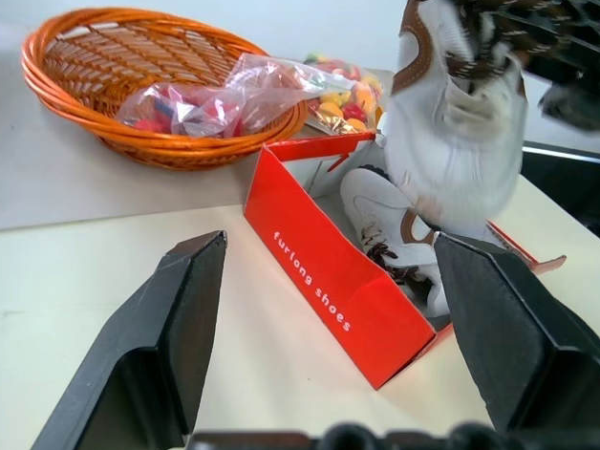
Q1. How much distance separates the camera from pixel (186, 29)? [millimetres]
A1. Approx. 438 millimetres.

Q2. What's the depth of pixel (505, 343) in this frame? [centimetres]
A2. Approx. 7.0 centimetres.

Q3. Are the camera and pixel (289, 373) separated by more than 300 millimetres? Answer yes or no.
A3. No.

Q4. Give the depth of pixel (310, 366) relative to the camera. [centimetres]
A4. Approx. 25.5 centimetres.

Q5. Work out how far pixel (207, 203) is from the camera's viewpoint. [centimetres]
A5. Approx. 34.2 centimetres.

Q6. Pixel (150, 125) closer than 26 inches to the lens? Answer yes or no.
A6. Yes.

